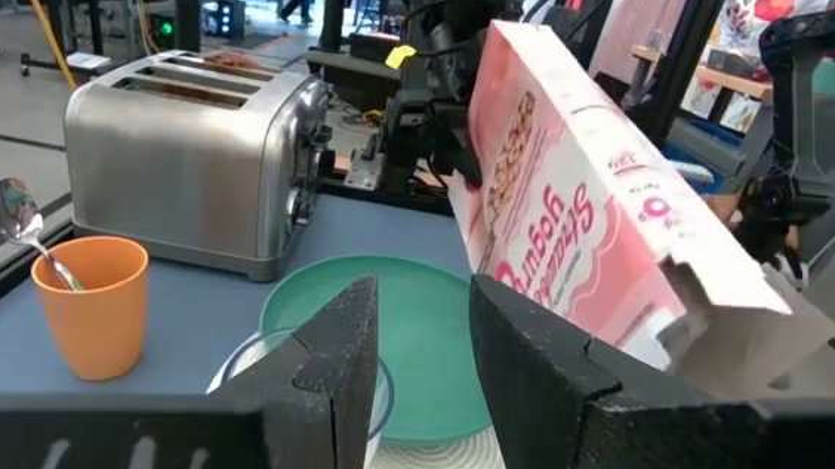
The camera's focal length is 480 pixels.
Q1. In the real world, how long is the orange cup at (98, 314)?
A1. approximately 4.7 inches

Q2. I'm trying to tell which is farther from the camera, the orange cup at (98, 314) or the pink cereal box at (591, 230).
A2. the orange cup

